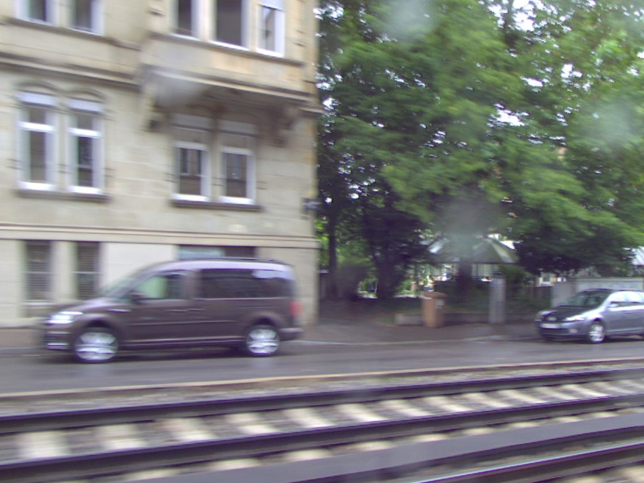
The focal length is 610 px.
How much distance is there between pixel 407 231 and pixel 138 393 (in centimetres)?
1389

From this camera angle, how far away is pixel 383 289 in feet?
79.8

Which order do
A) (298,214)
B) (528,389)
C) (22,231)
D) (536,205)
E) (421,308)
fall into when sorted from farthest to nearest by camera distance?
(421,308) → (298,214) → (536,205) → (22,231) → (528,389)

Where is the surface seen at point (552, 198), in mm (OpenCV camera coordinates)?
(5804, -1020, 15179)

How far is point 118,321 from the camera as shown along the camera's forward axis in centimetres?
1059

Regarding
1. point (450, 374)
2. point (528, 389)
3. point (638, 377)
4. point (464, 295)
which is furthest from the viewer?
point (464, 295)

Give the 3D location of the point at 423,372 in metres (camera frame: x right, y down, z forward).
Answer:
(1.47, 1.83, 8.67)

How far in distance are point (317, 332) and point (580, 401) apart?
9115 millimetres

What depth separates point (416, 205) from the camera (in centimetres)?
1524

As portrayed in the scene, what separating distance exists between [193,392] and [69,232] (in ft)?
29.2

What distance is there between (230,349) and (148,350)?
5.35 ft

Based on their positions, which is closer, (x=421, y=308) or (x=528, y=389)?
(x=528, y=389)

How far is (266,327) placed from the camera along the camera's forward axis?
11.8 m

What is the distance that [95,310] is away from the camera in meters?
10.3

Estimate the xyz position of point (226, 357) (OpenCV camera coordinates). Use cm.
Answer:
(-169, 198, 1075)

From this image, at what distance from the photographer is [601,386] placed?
866 centimetres

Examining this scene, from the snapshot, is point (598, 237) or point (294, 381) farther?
point (598, 237)

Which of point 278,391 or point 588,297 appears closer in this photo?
point 278,391

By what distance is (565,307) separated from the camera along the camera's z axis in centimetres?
1647

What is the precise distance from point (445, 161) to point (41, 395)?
12178 mm

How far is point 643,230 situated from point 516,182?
7.85m

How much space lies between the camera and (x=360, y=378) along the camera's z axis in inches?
320

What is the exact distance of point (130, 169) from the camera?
15.3 m
